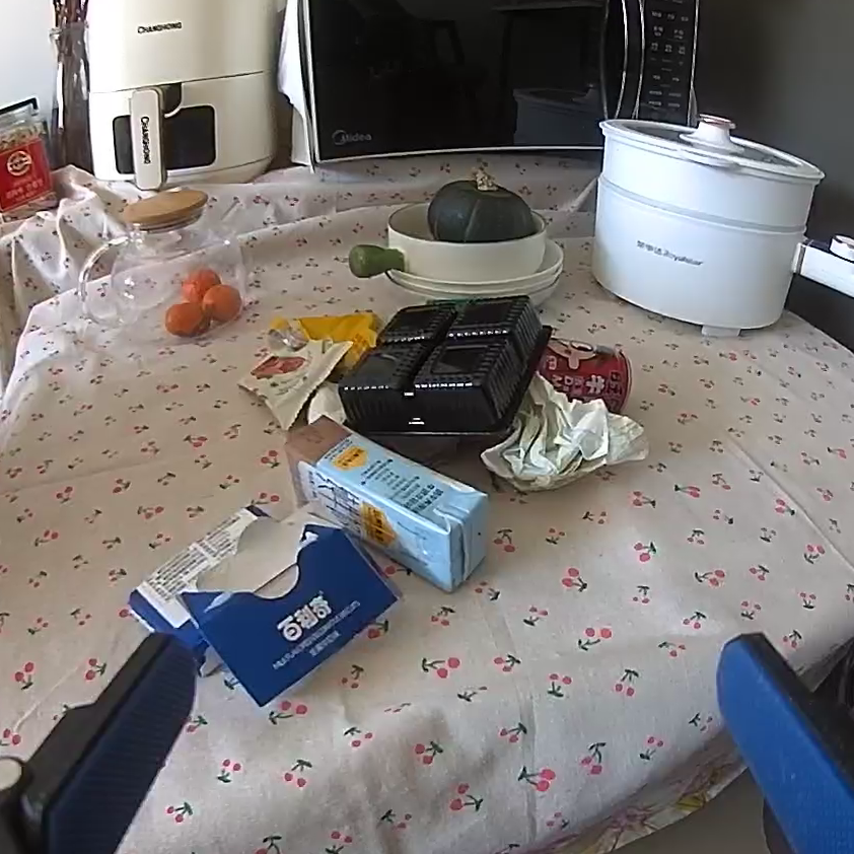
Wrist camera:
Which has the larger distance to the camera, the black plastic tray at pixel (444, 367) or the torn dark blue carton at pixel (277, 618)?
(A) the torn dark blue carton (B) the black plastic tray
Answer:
B
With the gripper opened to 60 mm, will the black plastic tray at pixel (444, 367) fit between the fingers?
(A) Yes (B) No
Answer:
B
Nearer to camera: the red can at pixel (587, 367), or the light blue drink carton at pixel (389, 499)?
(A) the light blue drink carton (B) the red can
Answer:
A
